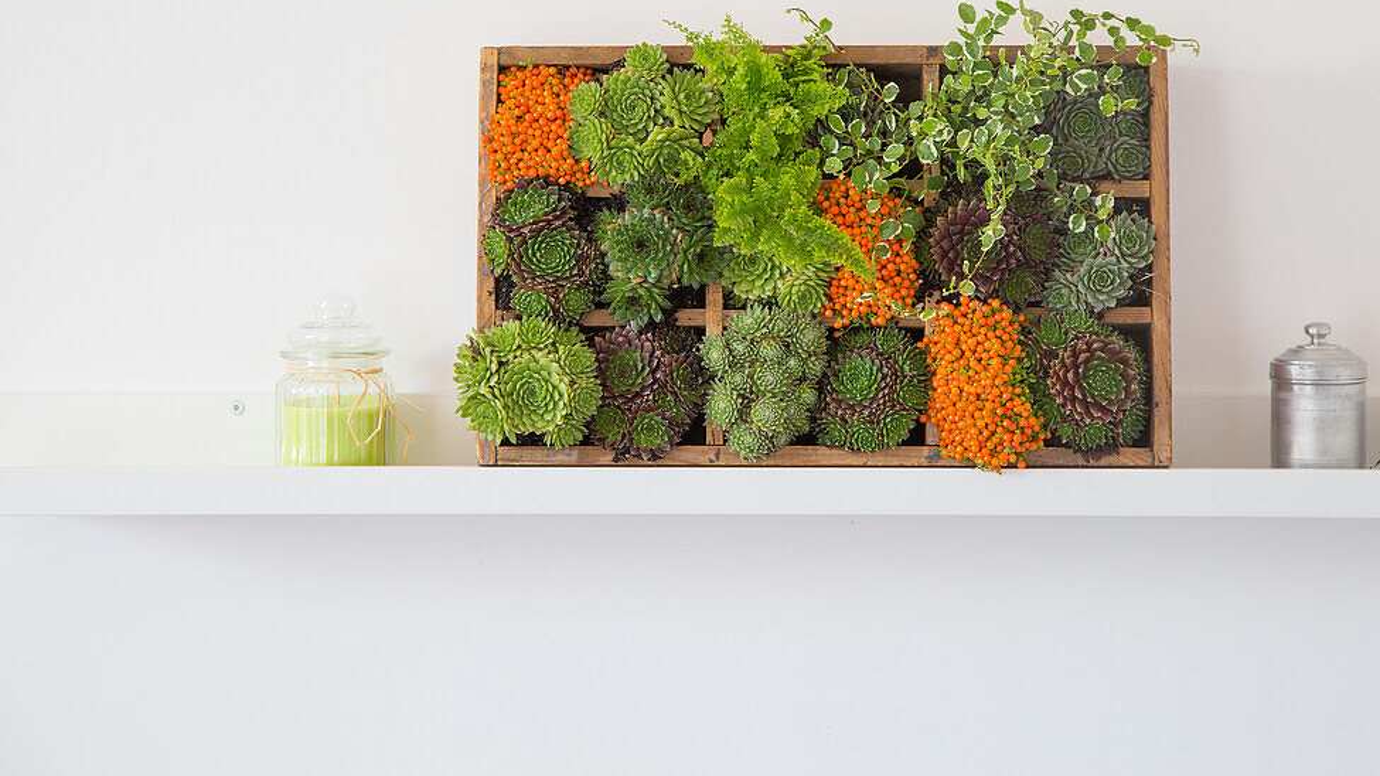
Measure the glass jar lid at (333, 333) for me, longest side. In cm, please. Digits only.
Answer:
6.3
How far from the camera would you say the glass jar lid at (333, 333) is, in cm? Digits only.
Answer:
90.7
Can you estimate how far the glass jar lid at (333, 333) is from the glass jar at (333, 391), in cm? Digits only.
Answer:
4.2
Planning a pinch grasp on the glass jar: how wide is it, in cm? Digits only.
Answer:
7.9
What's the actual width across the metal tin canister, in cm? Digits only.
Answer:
6.3
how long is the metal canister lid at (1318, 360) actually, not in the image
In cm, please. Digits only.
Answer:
6.2
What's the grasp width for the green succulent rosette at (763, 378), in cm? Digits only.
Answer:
7.5
